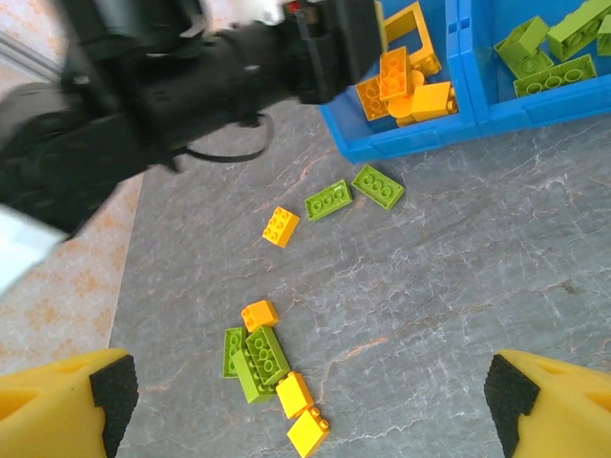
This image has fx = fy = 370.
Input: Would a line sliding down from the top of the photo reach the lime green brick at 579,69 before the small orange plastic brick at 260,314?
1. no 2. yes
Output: 2
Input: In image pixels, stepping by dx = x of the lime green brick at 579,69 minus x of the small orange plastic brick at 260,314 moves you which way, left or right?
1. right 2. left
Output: 1
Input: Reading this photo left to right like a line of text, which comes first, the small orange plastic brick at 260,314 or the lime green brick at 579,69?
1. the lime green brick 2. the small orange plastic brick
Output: 2
